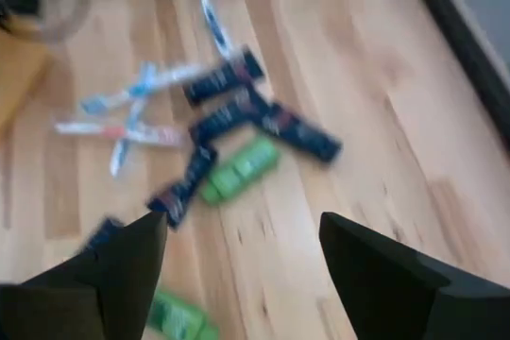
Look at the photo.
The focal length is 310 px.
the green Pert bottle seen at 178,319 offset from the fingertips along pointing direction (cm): 12.8
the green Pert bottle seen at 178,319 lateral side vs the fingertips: left
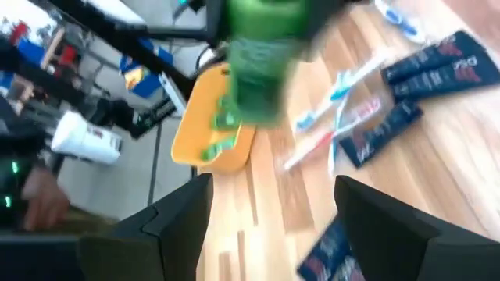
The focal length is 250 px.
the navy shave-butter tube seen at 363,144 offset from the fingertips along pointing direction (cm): 20.4
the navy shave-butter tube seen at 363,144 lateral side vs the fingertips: right
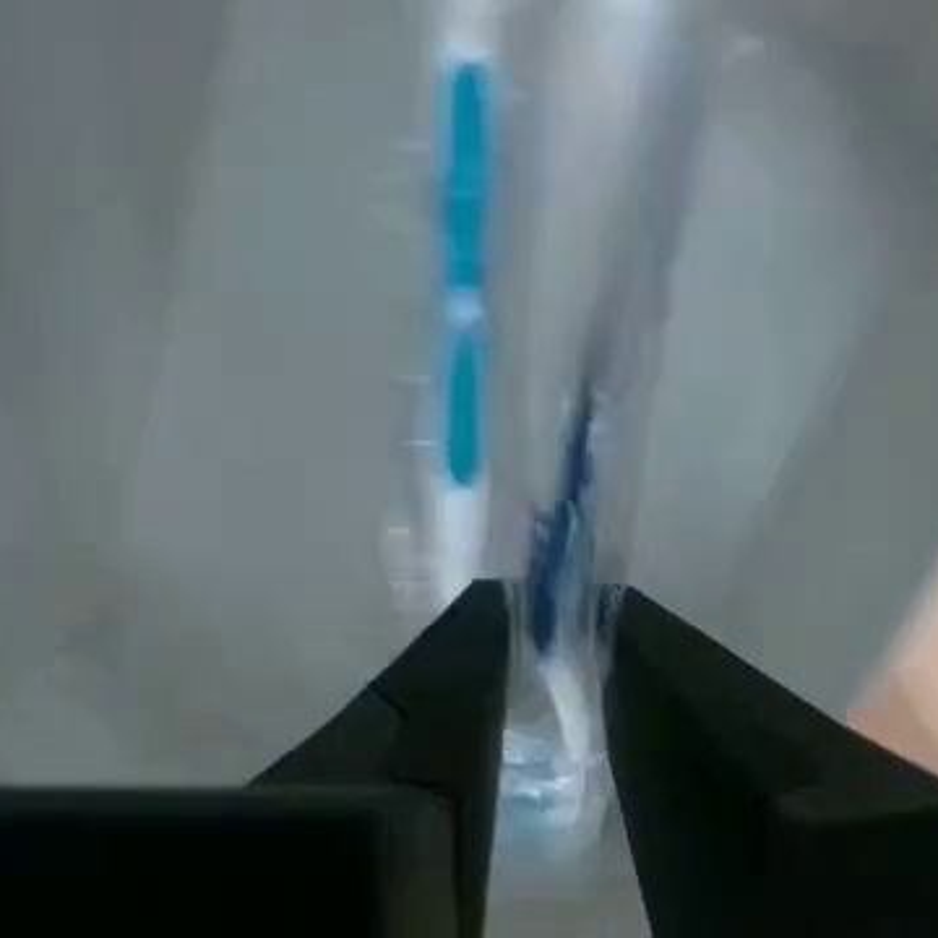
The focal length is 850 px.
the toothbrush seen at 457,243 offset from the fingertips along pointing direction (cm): 6.5
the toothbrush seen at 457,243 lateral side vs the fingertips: left
